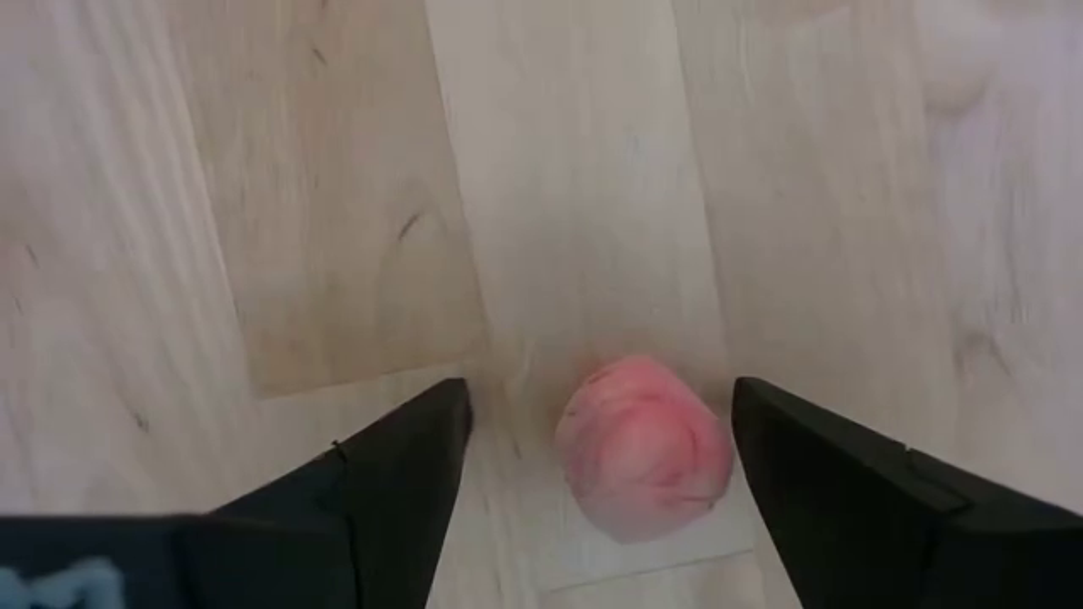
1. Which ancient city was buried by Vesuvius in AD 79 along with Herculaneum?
Pompeii was buried along with Herculaneum.
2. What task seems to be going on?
The gripper seems to be picking up or putting down a small, roundish pink object.
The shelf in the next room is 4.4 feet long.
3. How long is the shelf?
The shelf is 4.4 feet long.
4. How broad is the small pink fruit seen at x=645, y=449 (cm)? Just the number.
3.0
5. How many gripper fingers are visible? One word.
Two
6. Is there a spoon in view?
No, there isn't.
